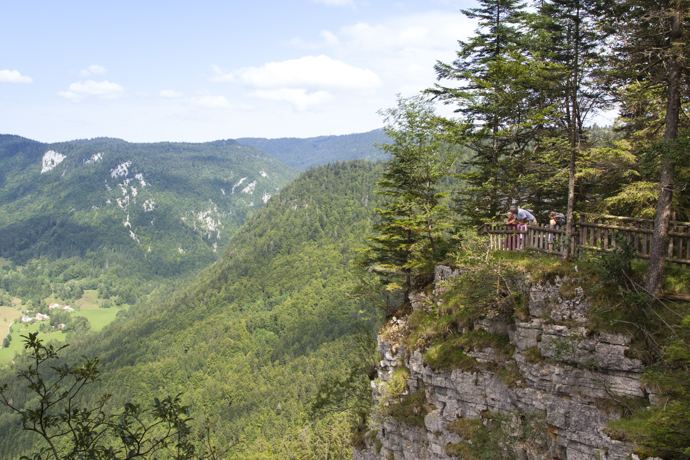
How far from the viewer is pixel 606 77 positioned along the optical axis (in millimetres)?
13397

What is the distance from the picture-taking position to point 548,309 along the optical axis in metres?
14.2

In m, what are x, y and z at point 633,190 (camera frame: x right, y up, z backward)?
(8.09, 1.18, -16.40)

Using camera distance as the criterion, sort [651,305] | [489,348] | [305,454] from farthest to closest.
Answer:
[305,454]
[489,348]
[651,305]

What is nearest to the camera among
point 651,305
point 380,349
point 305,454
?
point 651,305

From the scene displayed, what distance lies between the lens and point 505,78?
18427mm

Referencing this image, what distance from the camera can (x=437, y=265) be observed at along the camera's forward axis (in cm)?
1780

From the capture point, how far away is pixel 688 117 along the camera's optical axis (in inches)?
615

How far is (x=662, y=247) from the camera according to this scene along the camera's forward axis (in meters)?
12.7

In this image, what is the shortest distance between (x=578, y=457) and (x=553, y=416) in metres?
0.95

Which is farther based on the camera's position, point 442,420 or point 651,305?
point 442,420

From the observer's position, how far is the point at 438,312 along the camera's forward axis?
1768cm

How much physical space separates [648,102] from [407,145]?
7.83m

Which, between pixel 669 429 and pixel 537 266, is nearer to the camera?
pixel 669 429

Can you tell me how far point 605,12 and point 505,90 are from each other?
15.5 ft

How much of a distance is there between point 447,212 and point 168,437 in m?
15.0

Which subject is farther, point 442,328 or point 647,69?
point 442,328

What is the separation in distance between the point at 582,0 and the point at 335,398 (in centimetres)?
1755

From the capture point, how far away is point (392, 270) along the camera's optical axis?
19471 mm

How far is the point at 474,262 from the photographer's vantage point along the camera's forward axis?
1662 cm

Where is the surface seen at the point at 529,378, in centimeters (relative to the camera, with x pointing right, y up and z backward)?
(448, -372, -1427)

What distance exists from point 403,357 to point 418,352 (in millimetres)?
942

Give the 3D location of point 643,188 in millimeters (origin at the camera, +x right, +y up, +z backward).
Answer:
(8328, 1237, -16374)
